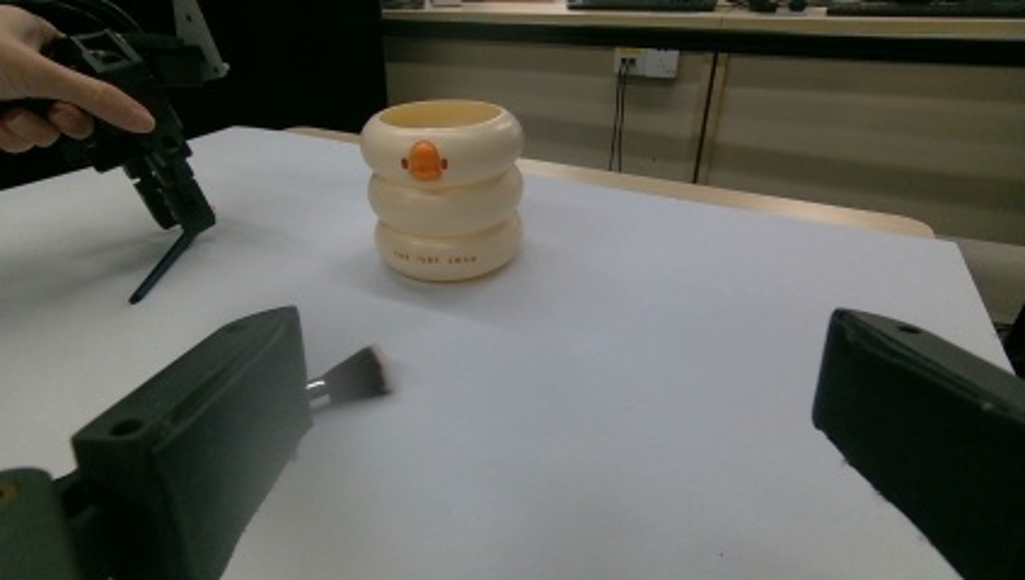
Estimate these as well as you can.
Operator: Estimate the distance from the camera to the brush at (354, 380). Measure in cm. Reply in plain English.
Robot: I'd estimate 25.1 centimeters.
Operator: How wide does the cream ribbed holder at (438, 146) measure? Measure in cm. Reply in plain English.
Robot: I'd put it at 9.6 centimeters.
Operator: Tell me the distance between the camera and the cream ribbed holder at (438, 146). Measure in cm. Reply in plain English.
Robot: Depth: 29.5 centimeters.
